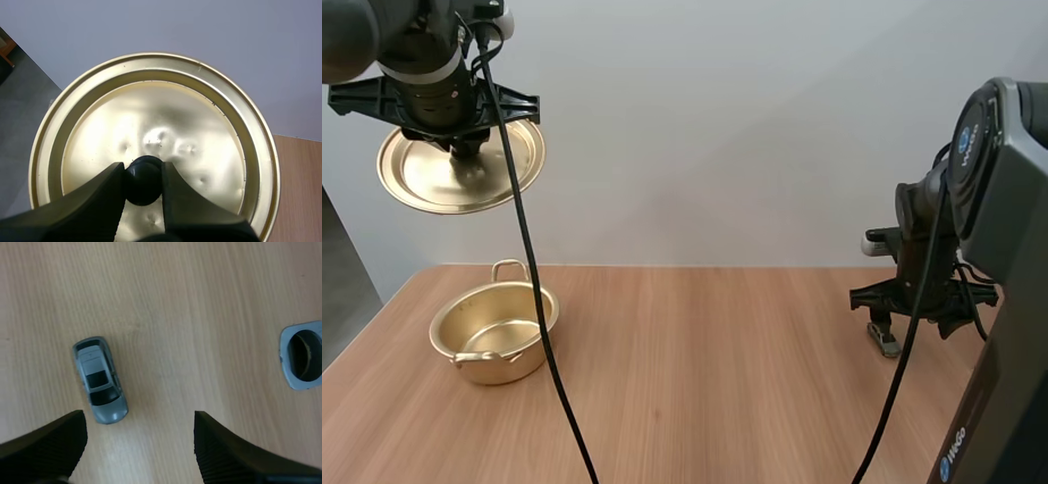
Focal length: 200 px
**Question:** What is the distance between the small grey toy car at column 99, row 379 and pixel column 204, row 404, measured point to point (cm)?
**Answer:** 9.7

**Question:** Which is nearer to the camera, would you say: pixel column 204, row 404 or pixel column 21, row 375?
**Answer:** pixel column 21, row 375

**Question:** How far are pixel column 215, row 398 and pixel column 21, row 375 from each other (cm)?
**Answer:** 16.2

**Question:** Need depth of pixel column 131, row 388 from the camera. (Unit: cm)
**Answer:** 16.5

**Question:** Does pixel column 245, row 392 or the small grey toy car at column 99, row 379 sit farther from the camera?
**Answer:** pixel column 245, row 392

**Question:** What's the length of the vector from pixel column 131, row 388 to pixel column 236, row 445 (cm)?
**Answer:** 10.8

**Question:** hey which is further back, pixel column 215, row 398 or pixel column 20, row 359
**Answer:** pixel column 215, row 398

